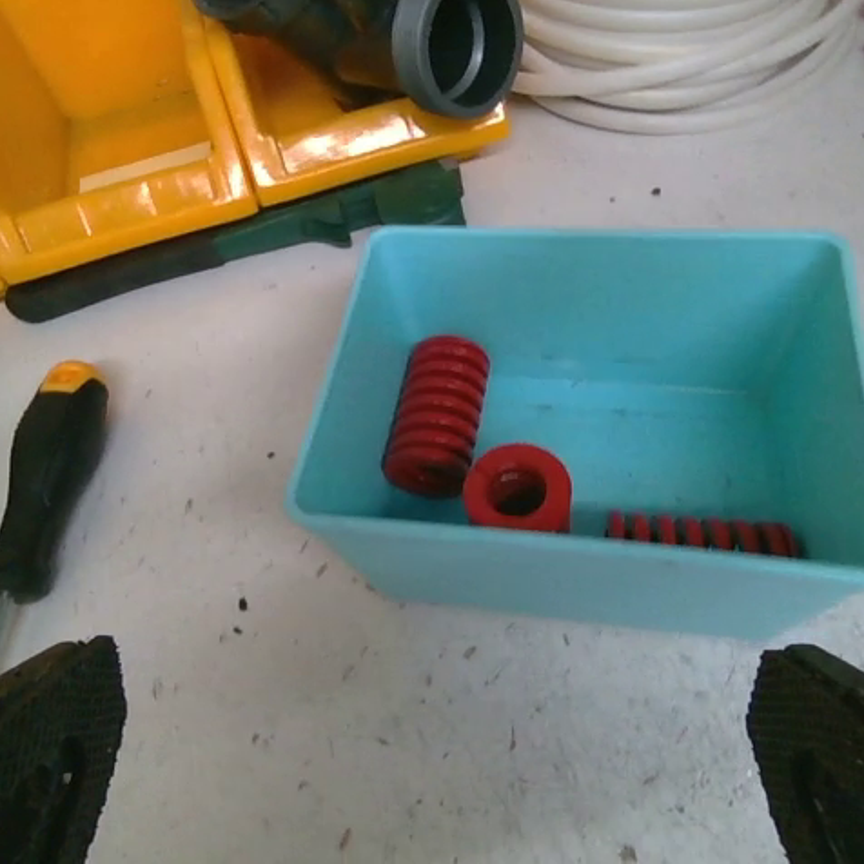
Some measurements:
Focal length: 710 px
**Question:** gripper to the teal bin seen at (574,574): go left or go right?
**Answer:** I'd say right.

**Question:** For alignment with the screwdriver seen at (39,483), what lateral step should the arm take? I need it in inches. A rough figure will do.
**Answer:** 6 inches left.

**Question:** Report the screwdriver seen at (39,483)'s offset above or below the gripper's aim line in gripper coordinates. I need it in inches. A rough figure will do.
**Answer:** The gripper should go 2 inches down.

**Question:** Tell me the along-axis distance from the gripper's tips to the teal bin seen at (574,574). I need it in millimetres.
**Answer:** Still 77 millimetres.

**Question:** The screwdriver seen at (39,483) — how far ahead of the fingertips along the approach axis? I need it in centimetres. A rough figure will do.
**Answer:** The screwdriver seen at (39,483) is 15 centimetres ahead.

